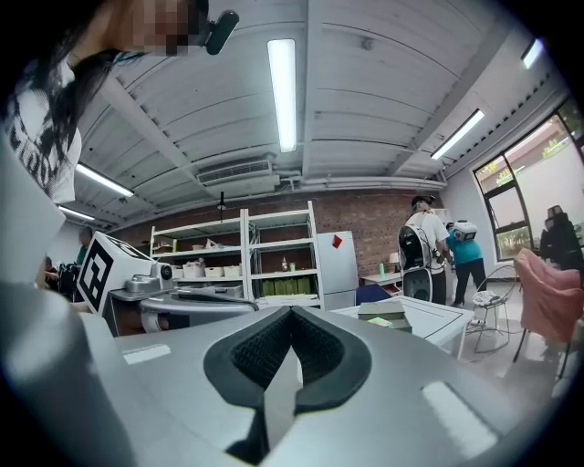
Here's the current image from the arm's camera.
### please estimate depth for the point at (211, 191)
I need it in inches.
92.0

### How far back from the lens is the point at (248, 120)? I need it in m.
1.440

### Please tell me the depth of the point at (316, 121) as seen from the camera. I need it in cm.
156.0

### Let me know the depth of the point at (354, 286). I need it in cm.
182.4

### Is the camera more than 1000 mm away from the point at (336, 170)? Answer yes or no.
Yes.

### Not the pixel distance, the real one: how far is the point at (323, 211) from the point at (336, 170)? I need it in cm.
95.3

